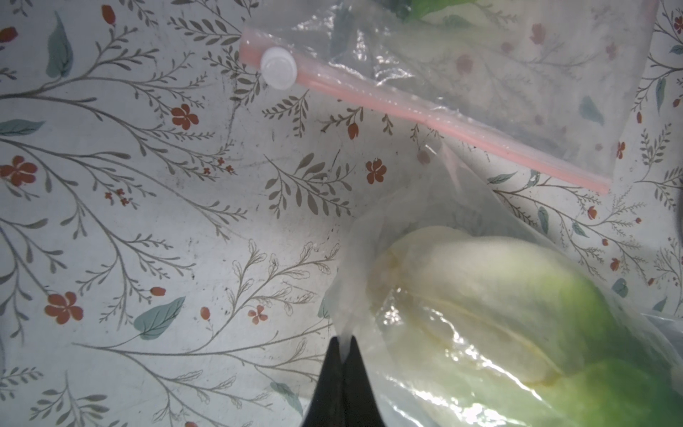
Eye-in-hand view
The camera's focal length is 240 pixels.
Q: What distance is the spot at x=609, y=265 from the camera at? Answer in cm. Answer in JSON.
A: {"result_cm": 22.4}
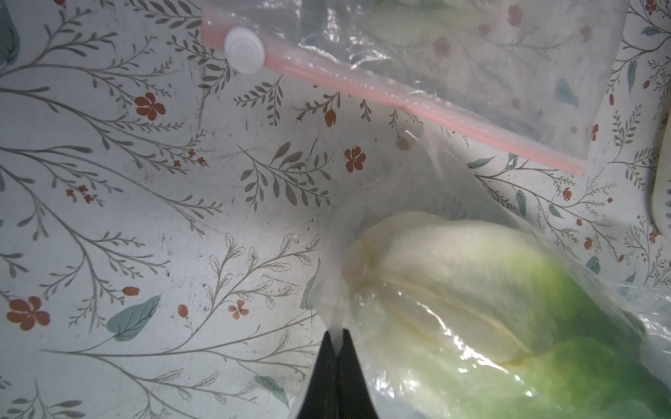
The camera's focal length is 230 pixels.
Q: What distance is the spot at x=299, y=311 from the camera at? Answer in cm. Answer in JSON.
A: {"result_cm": 16.7}
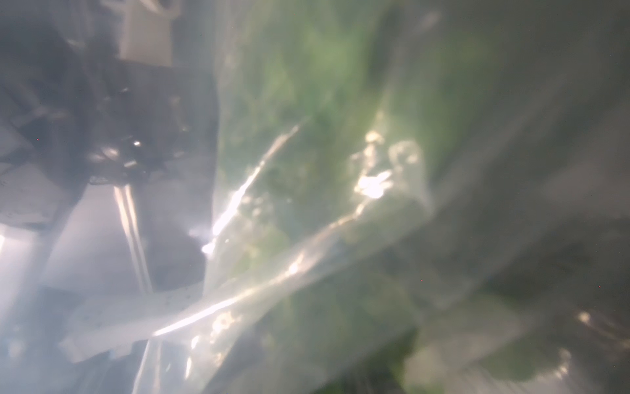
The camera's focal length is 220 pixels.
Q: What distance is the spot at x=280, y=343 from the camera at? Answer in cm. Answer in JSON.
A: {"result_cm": 7.8}
